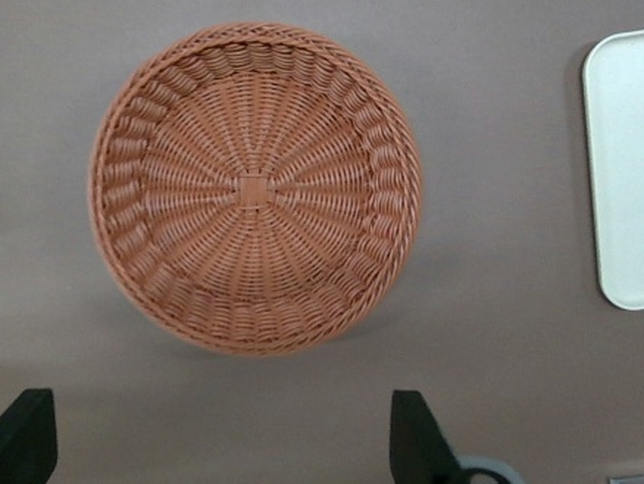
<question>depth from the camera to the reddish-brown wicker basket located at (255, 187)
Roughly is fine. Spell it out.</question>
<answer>Five hundred thirty-five millimetres.</answer>
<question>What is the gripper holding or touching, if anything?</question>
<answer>Nothing.</answer>
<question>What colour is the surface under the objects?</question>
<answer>The surface is grey.</answer>
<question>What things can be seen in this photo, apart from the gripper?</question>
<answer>A round wicker basket, part of a white tray-like object, a grey surface, and partly visible objects at the bottom right edge.</answer>
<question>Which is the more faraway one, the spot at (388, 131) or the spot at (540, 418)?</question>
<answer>The spot at (540, 418).</answer>
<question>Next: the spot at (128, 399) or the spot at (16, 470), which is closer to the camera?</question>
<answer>The spot at (16, 470).</answer>
